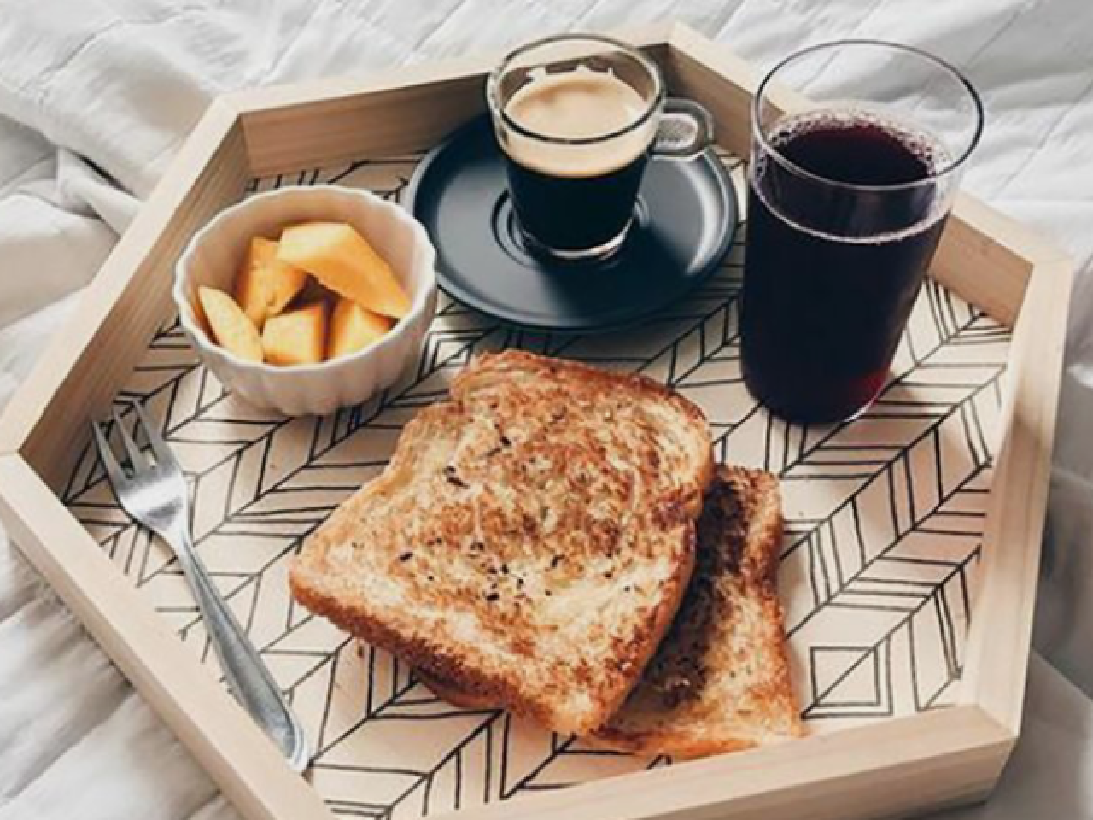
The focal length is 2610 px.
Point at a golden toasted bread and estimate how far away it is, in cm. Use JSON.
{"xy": [523, 537], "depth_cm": 82.3}
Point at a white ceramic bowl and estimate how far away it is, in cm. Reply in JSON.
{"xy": [337, 373], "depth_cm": 85.7}
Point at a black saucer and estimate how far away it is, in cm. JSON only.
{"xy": [554, 286], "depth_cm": 91.2}
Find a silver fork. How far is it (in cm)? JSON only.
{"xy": [173, 525], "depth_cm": 84.7}
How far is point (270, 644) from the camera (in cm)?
82.0
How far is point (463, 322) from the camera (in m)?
0.917
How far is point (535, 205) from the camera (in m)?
0.910
